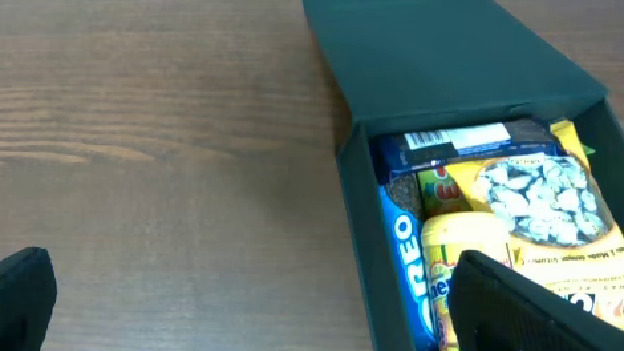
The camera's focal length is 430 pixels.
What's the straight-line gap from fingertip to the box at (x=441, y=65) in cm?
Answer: 33.1 cm.
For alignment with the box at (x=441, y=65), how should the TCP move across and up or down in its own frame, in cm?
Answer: Right 16.6 cm, down 5.0 cm.
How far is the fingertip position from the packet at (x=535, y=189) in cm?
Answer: 31.1 cm.
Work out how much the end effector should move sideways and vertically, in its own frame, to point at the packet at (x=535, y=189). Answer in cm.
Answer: Right 21.5 cm, down 11.5 cm.
